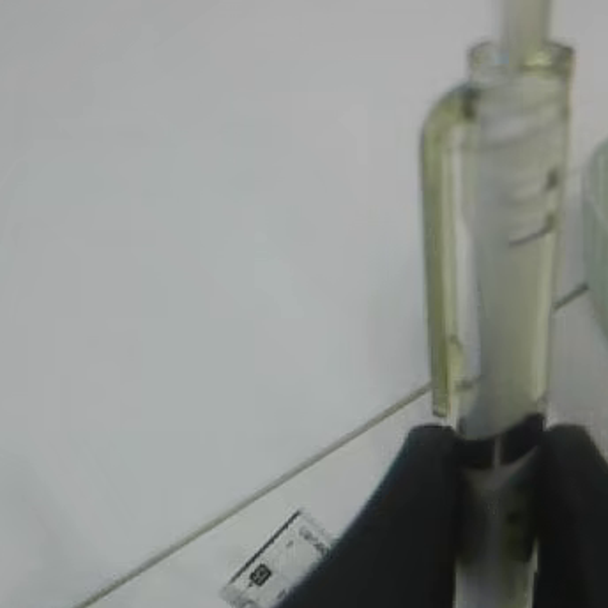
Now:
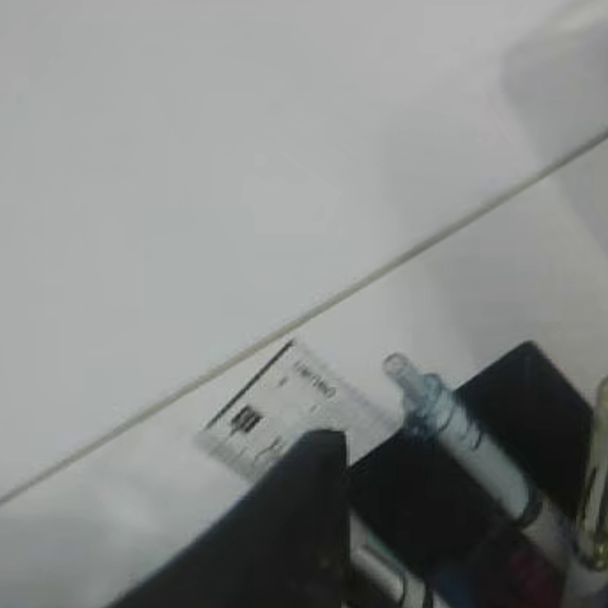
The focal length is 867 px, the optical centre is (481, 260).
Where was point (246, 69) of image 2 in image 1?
[249, 241]
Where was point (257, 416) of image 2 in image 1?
[269, 572]
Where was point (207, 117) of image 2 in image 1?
[215, 284]
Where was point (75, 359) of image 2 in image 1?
[92, 504]
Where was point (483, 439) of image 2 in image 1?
hidden
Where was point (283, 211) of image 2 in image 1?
[279, 369]
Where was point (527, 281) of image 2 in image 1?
hidden
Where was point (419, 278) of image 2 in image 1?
[395, 431]
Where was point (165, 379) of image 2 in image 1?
[171, 522]
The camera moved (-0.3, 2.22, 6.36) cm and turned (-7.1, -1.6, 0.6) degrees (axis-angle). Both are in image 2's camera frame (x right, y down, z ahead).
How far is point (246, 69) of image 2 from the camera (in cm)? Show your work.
Same point in image 1: (249, 241)
Lens distortion: small
Corrected for the turn = (249, 241) rotated by (7.1, 1.6, -0.6) degrees = (272, 136)
Shift in y = 136 - 69 = 67 px
Pixels from centre = 136 - 260 = -124 px
Depth = (focal length * move down - pixels from centre * move ahead) / shift = (867 * 2.22 - (-124) * 6.36) / 67 = (1924.74 - (-788.64)) / 67 = 2713.38 / 67 = 40.5 cm
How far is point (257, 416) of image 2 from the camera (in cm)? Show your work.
Same point in image 1: (269, 572)
Lens distortion: small
Corrected for the turn = (269, 572) rotated by (7.1, 1.6, -0.6) degrees = (304, 456)
Shift in x = 304 - 257 = 47 px
Pixels from centre = 304 - 481 = -177 px
Depth = (focal length * move right - pixels from centre * move ahead) / shift = (867 * (-0.3) - (-177) * 6.36) / 47 = (-260.1 - (-1125.72)) / 47 = 865.62 / 47 = 18.4 cm
